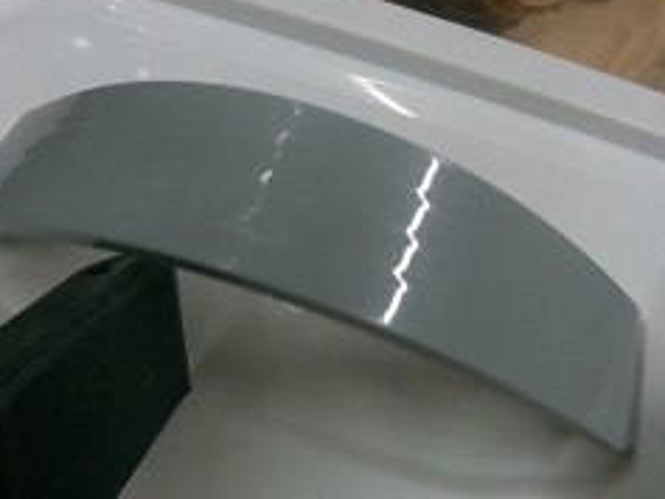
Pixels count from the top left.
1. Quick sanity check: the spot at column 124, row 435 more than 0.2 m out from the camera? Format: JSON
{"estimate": false}
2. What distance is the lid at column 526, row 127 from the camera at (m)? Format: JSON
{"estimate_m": 0.171}
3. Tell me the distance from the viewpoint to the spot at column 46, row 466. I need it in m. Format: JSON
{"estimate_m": 0.066}
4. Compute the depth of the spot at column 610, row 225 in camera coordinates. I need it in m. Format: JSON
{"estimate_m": 0.155}
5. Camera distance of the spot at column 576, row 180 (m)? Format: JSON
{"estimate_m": 0.163}
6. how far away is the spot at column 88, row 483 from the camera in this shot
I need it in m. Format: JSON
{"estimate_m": 0.073}
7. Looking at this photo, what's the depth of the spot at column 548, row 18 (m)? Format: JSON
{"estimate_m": 0.375}
